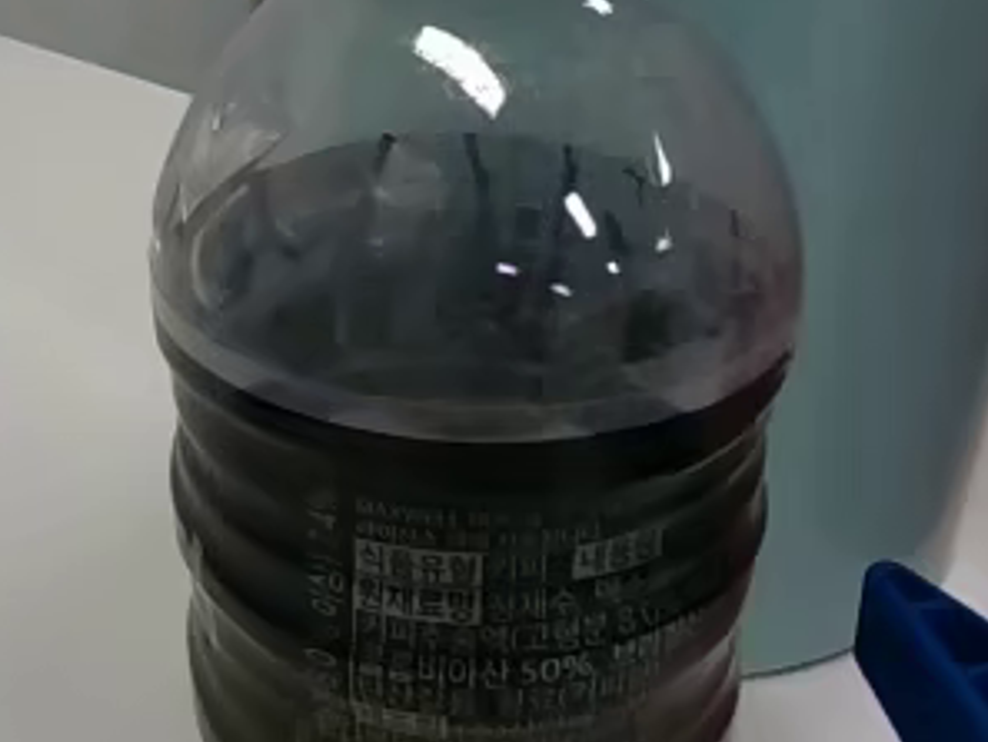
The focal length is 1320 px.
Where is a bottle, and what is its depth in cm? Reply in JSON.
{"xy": [474, 327], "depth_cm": 11.1}
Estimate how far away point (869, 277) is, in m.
0.21
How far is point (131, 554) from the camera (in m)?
0.28
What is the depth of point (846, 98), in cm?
19.1
